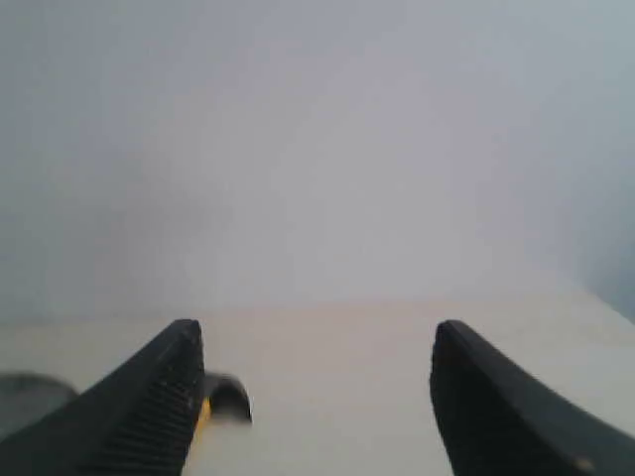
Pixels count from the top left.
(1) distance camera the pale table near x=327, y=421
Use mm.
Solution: 473 mm.
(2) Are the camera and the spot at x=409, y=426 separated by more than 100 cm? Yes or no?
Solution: No.
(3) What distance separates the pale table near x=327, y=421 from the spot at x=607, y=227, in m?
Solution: 0.494 m.
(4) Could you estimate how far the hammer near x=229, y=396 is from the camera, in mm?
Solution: 500 mm.
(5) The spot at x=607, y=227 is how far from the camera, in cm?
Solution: 69.7 cm.
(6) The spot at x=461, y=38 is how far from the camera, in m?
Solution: 0.612 m.
